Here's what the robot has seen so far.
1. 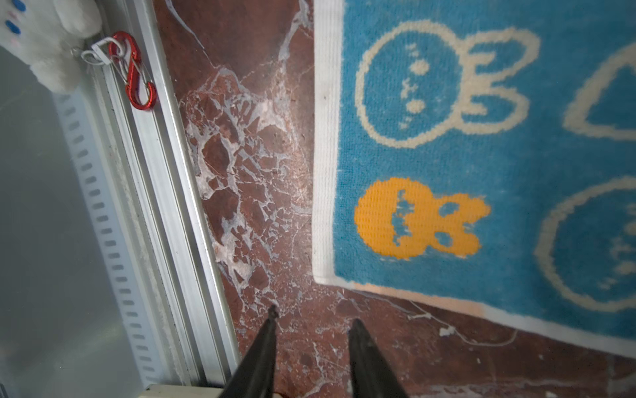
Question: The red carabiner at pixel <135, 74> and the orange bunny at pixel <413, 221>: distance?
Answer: Looks like 0.206 metres.

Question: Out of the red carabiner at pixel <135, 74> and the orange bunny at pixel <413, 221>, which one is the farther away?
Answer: The red carabiner is the farther one.

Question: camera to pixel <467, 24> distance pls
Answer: Pixel <467, 24> sits about 0.095 metres away.

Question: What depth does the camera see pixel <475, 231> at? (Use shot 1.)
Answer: Depth: 0.107 metres.

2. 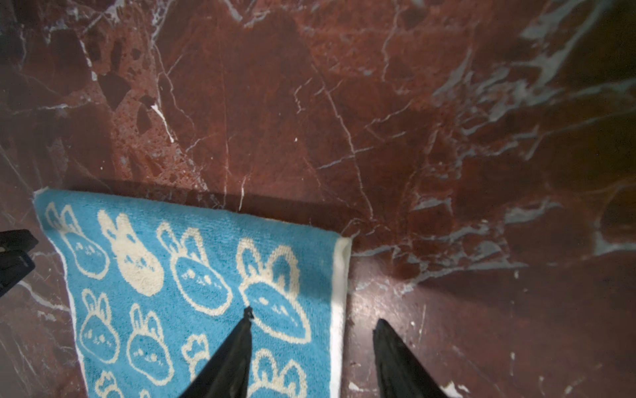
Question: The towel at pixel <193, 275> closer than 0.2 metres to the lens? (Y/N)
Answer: Y.

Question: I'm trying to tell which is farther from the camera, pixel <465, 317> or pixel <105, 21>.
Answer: The farther one is pixel <105, 21>.

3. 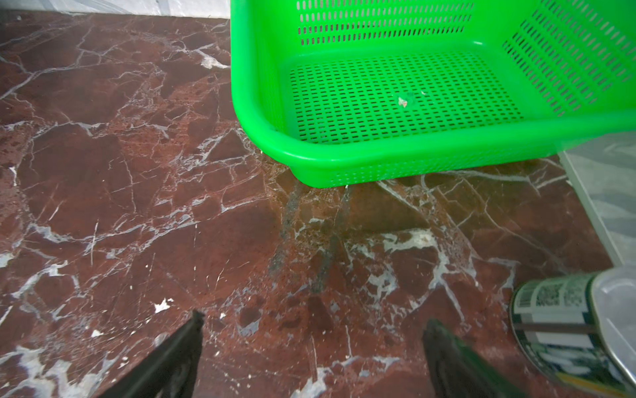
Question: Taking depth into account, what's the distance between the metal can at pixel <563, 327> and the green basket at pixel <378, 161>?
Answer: Approximately 0.162 metres.

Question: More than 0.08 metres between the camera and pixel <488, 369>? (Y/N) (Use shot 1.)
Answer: Y.

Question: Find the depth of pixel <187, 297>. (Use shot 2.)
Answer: Close to 0.158 metres.

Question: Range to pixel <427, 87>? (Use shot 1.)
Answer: 0.104 metres or so.

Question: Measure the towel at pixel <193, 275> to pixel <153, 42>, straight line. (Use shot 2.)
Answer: Approximately 0.141 metres.

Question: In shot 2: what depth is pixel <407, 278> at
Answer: The depth is 0.113 metres.

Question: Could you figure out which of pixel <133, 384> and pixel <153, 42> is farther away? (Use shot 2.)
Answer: Pixel <133, 384> is further away.

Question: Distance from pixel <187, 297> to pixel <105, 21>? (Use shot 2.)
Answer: roughly 0.182 metres

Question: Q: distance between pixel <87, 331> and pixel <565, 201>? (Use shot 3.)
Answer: Best guess: 0.459 metres.

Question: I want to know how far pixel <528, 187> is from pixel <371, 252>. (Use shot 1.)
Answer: I get 0.075 metres.

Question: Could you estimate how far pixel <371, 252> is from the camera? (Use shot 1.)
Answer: Close to 0.126 metres.

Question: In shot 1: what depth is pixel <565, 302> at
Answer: The depth is 0.100 metres.

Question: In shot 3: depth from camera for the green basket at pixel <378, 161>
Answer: 0.138 metres.

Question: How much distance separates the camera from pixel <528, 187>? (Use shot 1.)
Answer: 0.097 metres or so.

